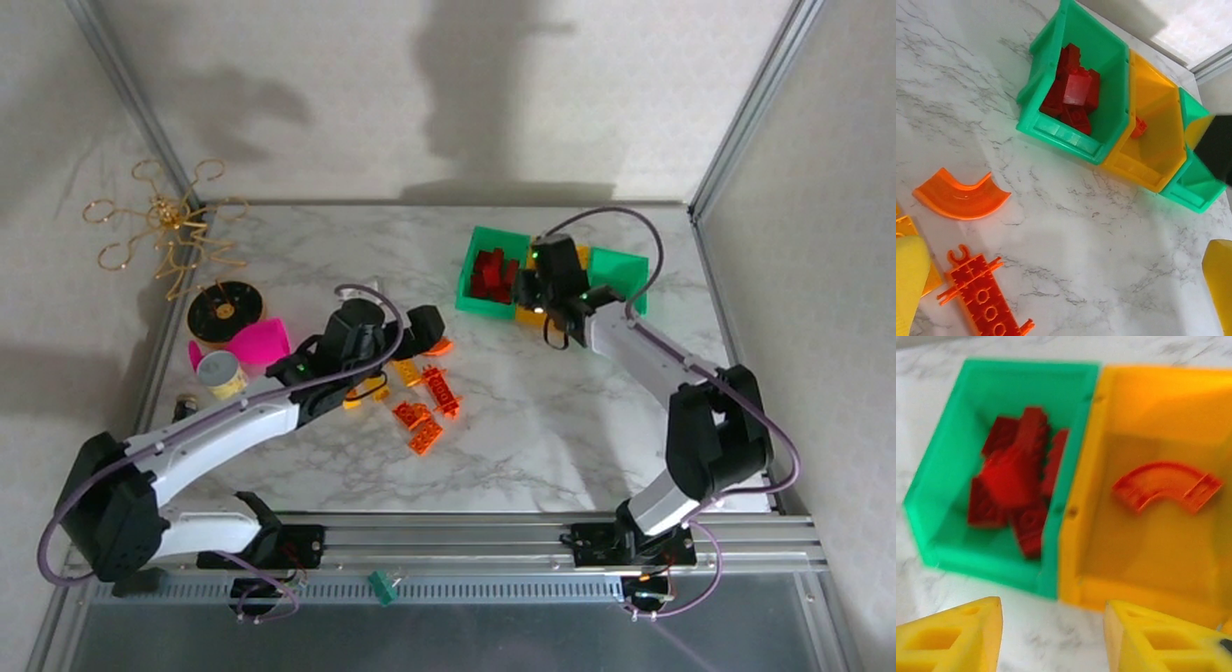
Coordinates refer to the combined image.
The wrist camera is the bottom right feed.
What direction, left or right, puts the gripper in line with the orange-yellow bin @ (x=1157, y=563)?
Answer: right
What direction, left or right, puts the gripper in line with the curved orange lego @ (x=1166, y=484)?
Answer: right
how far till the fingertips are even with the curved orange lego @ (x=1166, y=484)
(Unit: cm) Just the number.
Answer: 15.2
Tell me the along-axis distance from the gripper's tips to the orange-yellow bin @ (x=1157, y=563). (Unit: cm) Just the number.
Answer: 11.7
